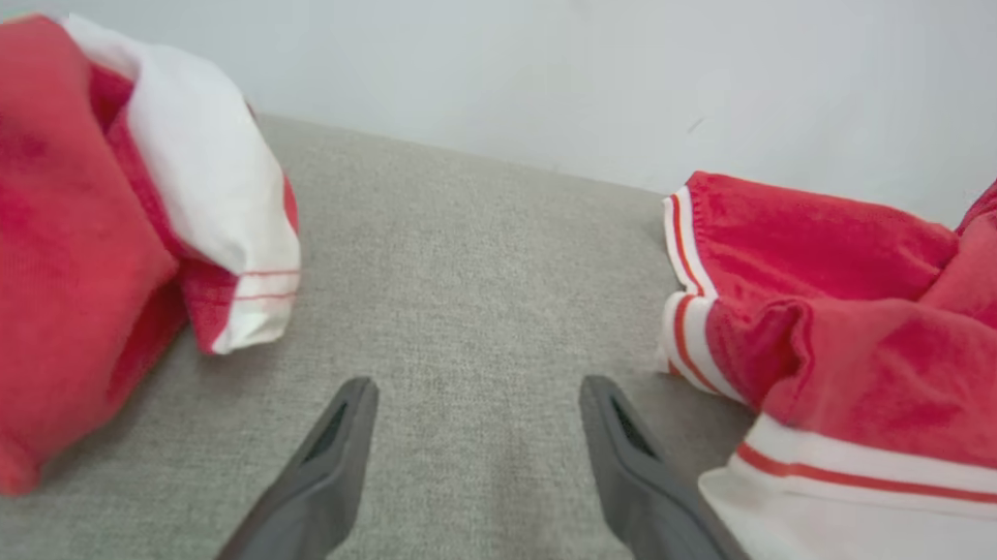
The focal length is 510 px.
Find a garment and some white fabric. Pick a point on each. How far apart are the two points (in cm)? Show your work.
Garment: at (50, 204), depth ≈ 8.6 cm
White fabric: at (215, 173), depth ≈ 10.4 cm
Offset across the image ≈ 2.4 cm
Depth offset = 10.4 - 8.6 = 1.8 cm
Total distance = sqrt(offset across the image^2 + depth offset^2) = sqrt(2.4^2 + 1.8^2) = 3.0 cm
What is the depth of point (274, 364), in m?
0.131
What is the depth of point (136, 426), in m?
0.111
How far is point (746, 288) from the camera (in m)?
0.209
